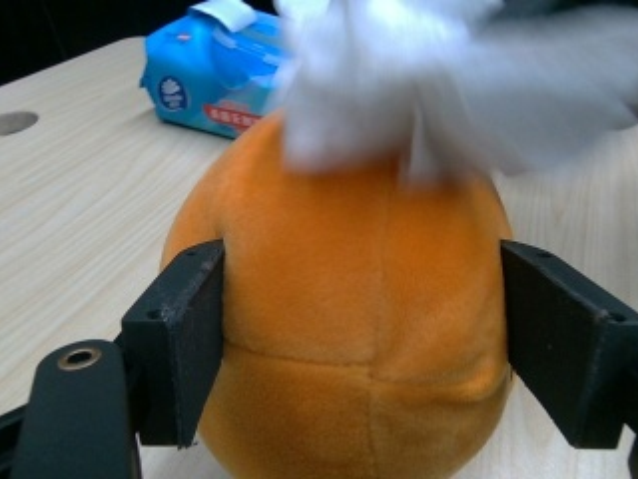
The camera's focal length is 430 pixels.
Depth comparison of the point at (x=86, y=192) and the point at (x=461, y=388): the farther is the point at (x=86, y=192).
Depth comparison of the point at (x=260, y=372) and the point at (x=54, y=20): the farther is the point at (x=54, y=20).
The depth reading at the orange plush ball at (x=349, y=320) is 8cm.
